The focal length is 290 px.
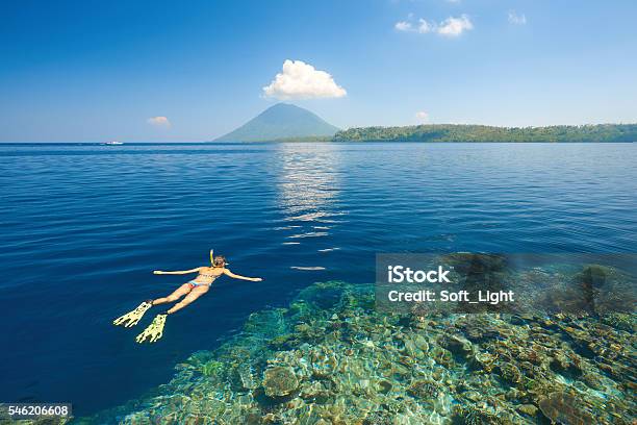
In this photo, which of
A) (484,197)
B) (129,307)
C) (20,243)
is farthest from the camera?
(484,197)

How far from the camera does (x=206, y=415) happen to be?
7.39 m

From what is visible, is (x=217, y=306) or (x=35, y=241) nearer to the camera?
(x=217, y=306)

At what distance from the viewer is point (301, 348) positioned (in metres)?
9.54

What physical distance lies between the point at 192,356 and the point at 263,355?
216cm

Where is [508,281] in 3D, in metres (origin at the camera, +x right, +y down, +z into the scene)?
(8.55, 3.12, 13.19)

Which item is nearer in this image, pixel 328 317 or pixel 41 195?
pixel 328 317

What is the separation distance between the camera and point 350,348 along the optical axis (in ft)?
31.3

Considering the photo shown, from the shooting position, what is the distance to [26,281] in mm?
12469

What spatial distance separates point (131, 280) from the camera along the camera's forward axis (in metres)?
12.7

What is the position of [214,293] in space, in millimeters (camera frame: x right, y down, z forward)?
(-4312, 3359, 12195)

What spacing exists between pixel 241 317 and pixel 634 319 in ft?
46.9

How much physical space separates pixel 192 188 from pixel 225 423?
32.5 metres

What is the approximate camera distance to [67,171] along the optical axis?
53.4m

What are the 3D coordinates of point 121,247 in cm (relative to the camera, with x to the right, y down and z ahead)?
(-1096, 194, 1628)

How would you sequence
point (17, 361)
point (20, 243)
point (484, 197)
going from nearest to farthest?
point (17, 361), point (20, 243), point (484, 197)

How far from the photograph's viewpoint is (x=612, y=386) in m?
7.85

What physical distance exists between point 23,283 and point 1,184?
125ft

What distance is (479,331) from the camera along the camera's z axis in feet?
33.4

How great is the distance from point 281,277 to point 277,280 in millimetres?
330

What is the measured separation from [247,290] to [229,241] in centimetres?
586

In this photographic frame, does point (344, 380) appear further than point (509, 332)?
No

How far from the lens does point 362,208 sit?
2533 centimetres
